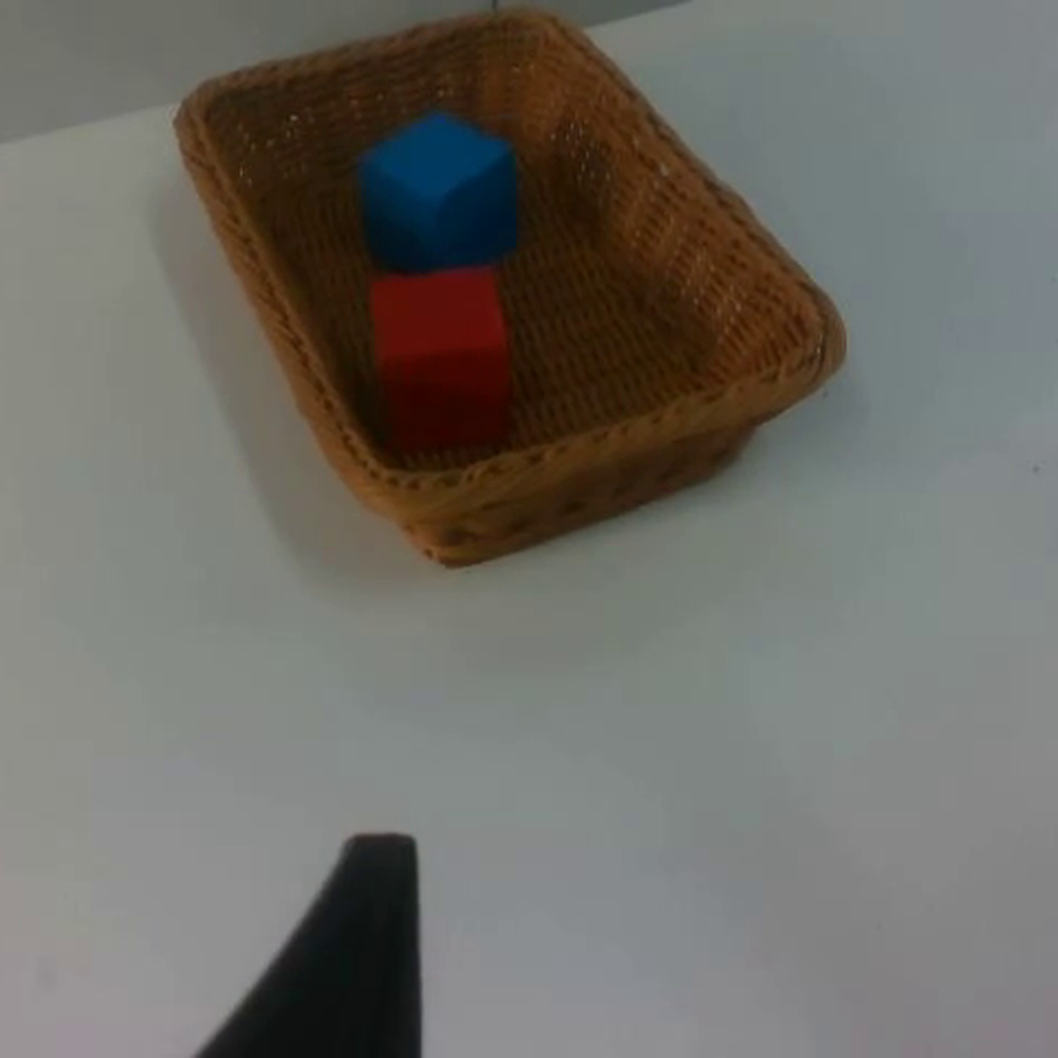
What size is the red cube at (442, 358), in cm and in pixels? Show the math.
Physical span ≈ 6.7 cm
Edges: (434, 274), (451, 445)
Span in the image = √((451 - 434)² + (445 - 274)²) = 172 px
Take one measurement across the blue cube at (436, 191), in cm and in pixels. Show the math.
Physical span ≈ 6.7 cm
Edges: (363, 198), (514, 185)
Span in the image = √((514 - 363)² + (198 - 185)²) = 152 px
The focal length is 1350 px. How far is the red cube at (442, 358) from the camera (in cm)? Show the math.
Distance = focal length · physical span / span in the image = 1350 · 6.7 / 172 = 52.6 cm
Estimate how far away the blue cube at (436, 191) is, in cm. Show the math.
Distance = focal length · physical span / span in the image = 1350 · 6.7 / 152 = 59.5 cm
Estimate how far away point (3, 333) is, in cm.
61.9
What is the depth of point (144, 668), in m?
0.493
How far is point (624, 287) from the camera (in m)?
0.600
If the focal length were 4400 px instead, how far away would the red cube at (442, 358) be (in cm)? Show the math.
Distance = focal length · physical span / span in the image = 4400 · 6.7 / 172 = 171.4 cm
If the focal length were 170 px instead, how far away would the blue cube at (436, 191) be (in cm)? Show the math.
Distance = focal length · physical span / span in the image = 170 · 6.7 / 152 = 7.5 cm
